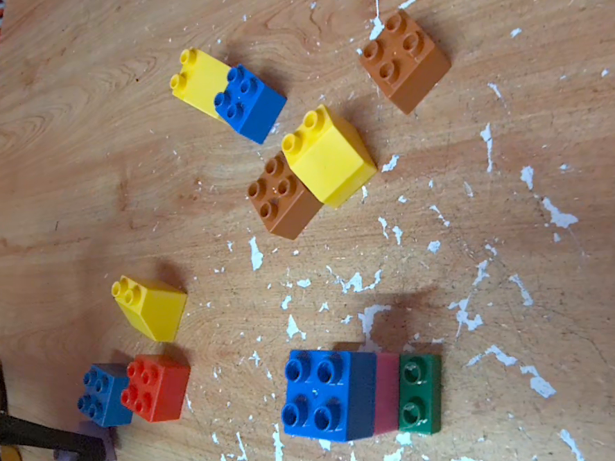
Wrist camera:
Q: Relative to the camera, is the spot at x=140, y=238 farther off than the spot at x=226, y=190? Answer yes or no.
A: yes
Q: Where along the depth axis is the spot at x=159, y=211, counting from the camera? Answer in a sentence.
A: From the lens, the spot at x=159, y=211 is about 0.377m away.
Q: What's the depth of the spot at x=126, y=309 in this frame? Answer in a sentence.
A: The spot at x=126, y=309 sits 0.326m from the camera.
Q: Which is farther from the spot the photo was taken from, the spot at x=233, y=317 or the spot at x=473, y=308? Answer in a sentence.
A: Of the pair the spot at x=233, y=317 and the spot at x=473, y=308, the one farther out is the spot at x=233, y=317.
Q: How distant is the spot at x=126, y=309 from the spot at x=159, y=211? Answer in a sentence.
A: From the spot at x=159, y=211 to the spot at x=126, y=309 it is 0.079m.
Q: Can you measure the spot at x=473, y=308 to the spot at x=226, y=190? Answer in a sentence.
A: The spot at x=473, y=308 and the spot at x=226, y=190 sit about 0.190m from each other.
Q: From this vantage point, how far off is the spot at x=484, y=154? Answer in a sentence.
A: The depth of the spot at x=484, y=154 is 0.209m.
